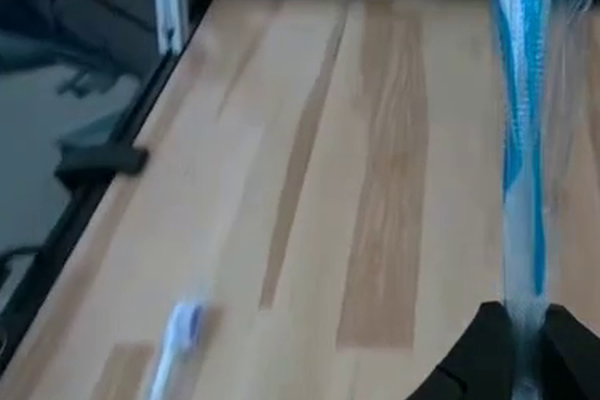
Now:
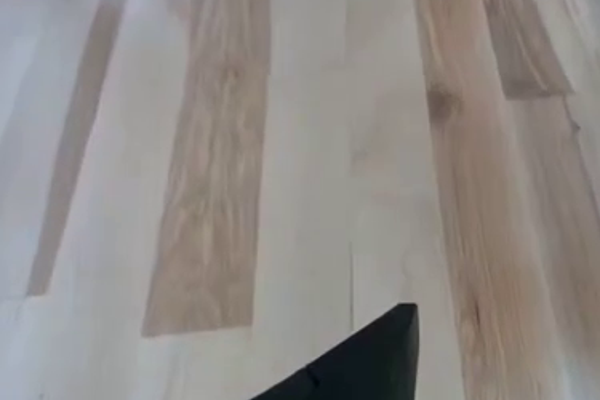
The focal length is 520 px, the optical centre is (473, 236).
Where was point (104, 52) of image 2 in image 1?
[309, 140]
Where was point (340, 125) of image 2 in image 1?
[477, 210]
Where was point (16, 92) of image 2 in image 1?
[250, 163]
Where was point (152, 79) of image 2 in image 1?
[342, 163]
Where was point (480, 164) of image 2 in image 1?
[582, 250]
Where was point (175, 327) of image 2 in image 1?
[358, 343]
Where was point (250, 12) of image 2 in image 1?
[412, 119]
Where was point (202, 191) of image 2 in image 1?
[377, 248]
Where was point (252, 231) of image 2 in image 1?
[412, 281]
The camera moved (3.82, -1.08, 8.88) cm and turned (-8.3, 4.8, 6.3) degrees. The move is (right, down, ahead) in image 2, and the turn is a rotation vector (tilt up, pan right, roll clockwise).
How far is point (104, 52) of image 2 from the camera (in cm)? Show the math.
Match in image 1: (309, 140)
Lens distortion: small
Corrected for the turn = (309, 140) rotated by (8.3, -4.8, -6.3) degrees = (238, 78)
Parallax in x = 238 − 104 = 134 px
Pixels from centre = 238 − 473 = -235 px
Depth = (focal length × move right − pixels from centre × move ahead) ÷ parallax = (520 × 3.82 − (-235) × 8.88) ÷ 134 = (1986.4 − (-2086.8)) ÷ 134 = 4073.2 ÷ 134 = 30.4 cm
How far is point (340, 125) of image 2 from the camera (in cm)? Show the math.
Match in image 1: (477, 210)
Lens distortion: small
Corrected for the turn = (477, 210) rotated by (8.3, -4.8, -6.3) degrees = (426, 135)
Parallax in x = 426 − 340 = 86 px
Pixels from centre = 426 − 473 = -47 px
Depth = (focal length × move right − pixels from centre × move ahead) ÷ parallax = (520 × 3.82 − (-47) × 8.88) ÷ 86 = (1986.4 − (-417.36)) ÷ 86 = 2403.76 ÷ 86 = 28.0 cm
